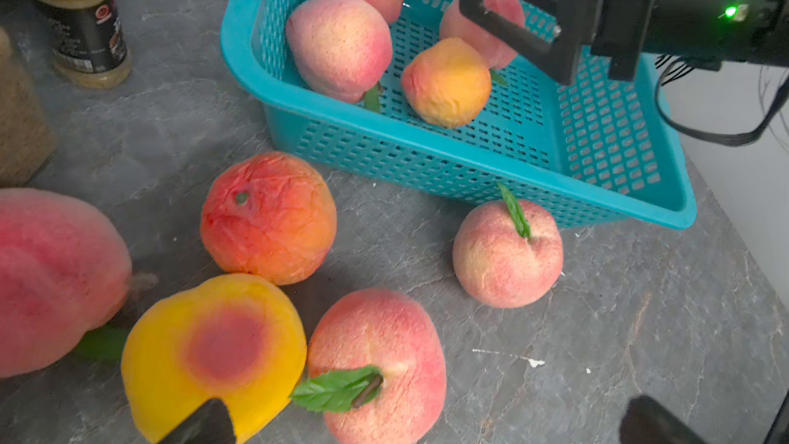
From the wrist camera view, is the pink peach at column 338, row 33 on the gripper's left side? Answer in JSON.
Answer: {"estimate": true}
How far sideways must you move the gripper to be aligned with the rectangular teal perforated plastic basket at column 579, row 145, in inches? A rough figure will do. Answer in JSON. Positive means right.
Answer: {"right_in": 6}
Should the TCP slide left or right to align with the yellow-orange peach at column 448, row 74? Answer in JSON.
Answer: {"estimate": "right"}
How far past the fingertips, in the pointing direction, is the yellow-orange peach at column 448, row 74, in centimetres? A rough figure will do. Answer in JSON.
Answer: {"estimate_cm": 25}
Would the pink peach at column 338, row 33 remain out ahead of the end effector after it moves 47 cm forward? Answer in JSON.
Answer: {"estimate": false}
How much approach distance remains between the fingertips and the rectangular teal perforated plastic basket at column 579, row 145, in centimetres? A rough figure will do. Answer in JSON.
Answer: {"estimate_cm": 33}
